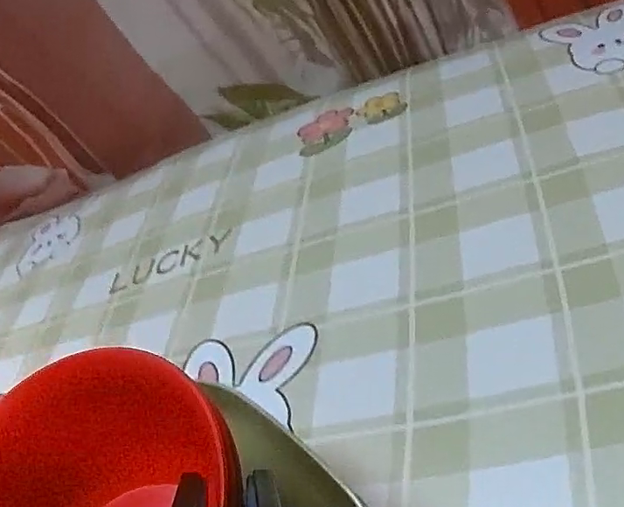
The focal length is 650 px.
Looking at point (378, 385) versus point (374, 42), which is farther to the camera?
point (374, 42)

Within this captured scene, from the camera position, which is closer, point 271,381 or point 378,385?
point 378,385

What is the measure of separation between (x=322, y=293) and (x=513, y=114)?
0.151m

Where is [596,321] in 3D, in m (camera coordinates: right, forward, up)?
(0.110, 0.233, -0.023)

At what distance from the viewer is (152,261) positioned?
41.8 centimetres

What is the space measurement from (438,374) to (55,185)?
490 millimetres

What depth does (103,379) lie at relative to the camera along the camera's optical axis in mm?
176

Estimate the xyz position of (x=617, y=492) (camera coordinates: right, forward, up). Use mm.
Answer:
(100, 182, -72)

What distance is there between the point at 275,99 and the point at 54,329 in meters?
0.268

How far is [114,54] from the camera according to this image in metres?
0.512

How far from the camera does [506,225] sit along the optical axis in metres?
0.293

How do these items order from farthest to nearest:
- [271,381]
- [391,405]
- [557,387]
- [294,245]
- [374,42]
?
[374,42], [294,245], [271,381], [391,405], [557,387]

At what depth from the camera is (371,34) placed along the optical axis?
1.628 feet

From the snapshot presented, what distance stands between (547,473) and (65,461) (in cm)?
15.7

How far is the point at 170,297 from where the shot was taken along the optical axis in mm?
377

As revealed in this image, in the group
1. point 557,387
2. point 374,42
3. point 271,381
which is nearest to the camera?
point 557,387

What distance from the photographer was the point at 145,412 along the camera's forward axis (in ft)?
0.578

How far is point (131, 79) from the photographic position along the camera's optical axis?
0.532m

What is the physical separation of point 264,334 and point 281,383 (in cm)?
3.5

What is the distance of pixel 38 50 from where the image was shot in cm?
50.0

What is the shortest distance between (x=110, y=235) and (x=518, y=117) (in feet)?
0.991

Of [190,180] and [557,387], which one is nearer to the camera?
[557,387]

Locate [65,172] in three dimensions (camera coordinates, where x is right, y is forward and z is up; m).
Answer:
(-0.239, 0.606, 0.083)
